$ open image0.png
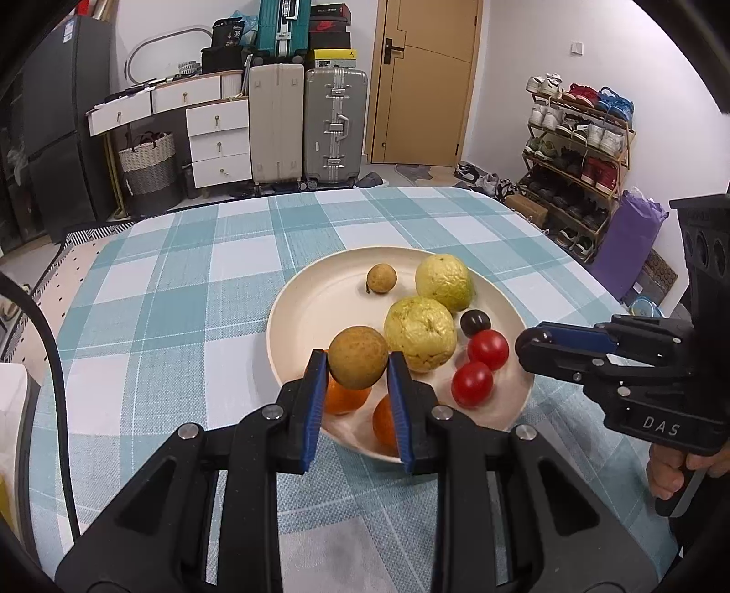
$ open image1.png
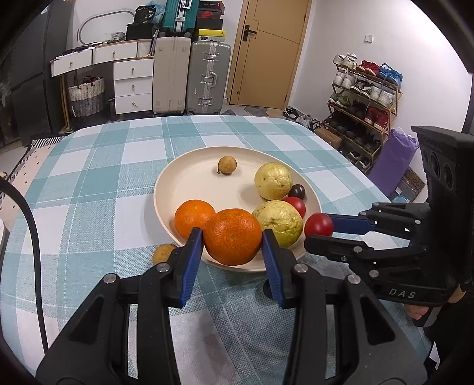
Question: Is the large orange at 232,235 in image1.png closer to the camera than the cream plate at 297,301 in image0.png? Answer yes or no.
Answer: Yes

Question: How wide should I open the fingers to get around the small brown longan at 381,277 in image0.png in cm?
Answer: 3.0

